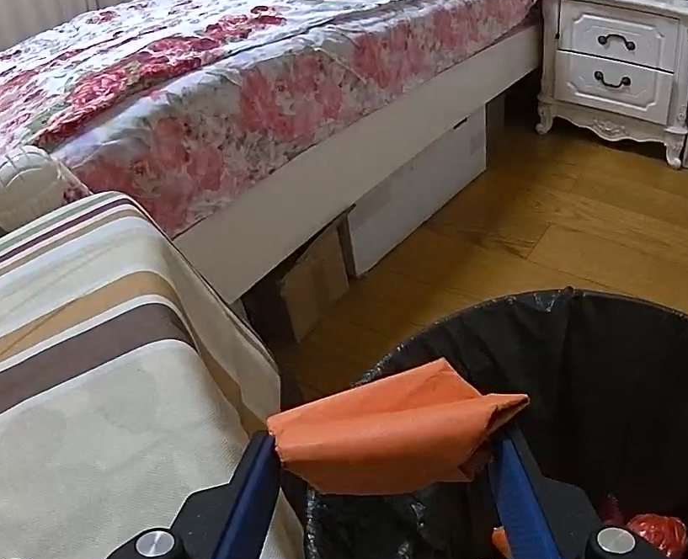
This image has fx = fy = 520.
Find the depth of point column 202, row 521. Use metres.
Depth: 0.082 metres.
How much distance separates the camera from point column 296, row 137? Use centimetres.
That's 83.5 centimetres.
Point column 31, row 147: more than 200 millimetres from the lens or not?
yes
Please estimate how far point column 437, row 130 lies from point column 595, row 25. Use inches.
It's about 29.0 inches.
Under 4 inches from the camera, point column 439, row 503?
no
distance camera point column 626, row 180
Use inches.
56.1 inches.
